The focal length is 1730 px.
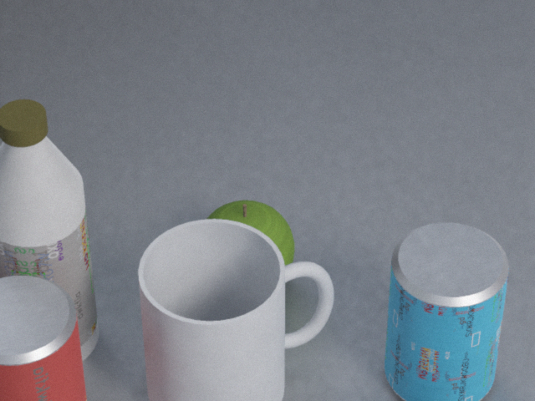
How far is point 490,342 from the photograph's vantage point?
1.109m

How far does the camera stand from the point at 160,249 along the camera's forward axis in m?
1.108

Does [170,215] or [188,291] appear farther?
[170,215]

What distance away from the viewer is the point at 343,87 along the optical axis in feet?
4.544

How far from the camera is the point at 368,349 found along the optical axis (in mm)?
1184

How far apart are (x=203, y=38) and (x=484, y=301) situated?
0.449 m

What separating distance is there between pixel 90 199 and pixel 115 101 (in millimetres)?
113

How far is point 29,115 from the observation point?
1054 millimetres

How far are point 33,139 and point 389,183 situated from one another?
1.134ft

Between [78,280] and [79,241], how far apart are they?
3.1cm

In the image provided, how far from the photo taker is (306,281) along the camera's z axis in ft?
4.038

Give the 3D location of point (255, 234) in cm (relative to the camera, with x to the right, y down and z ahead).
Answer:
(-0.8, 2.2, 110.9)

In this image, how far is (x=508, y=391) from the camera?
1157mm

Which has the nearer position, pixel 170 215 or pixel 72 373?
pixel 72 373

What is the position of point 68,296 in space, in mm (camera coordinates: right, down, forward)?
(-123, 60, 1073)

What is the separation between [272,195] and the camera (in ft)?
4.249

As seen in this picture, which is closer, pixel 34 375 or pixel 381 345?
pixel 34 375
